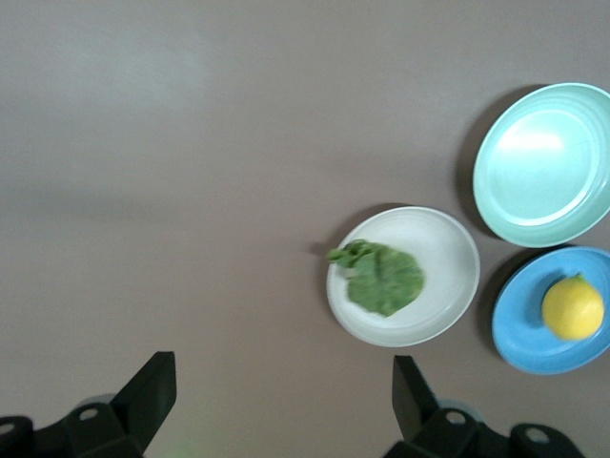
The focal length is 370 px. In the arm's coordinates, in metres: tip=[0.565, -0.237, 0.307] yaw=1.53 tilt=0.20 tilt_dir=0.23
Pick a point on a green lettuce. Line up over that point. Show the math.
Green lettuce: pixel (384, 276)
Spot straight below the gripper: (285, 212)
Offset right in the picture ≈ 0.128 m
Offset up in the picture ≈ -0.087 m
Picture right, in the arm's axes = (cos(yaw), sin(yaw)) = (cos(1.53), sin(1.53)) = (0.041, 0.999)
Picture up, in the arm's axes = (-sin(yaw), cos(yaw)) = (-0.999, 0.041)
Move = offset right × picture right + offset up × picture up = 0.128 × (0.041, 0.999) + (-0.087) × (-0.999, 0.041) = (0.092, 0.124) m
Goal = tip + move = (0.565, -0.237) + (0.092, 0.124) = (0.657, -0.113) m
Length of the move = √(0.092² + 0.124²) = 0.154 m
Already lined up (within 0.02 m)? 0.154 ≥ 0.02, so no
